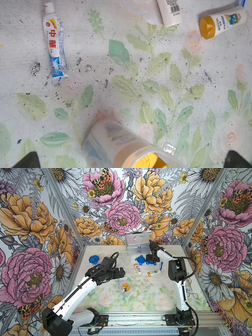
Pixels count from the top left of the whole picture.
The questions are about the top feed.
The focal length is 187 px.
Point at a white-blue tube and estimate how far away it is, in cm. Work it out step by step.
Position in the image: (55, 45)
Edges: (48, 2), (62, 78)
Span in the image = √((62 − 48)² + (78 − 2)²) = 77 px
True span ≈ 9.6 cm
Distance from the camera = focal length × true span / span in the image = 187 × 9.6 / 77 = 23.3 cm
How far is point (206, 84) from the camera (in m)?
0.387
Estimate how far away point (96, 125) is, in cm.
27.0
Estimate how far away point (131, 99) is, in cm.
30.9
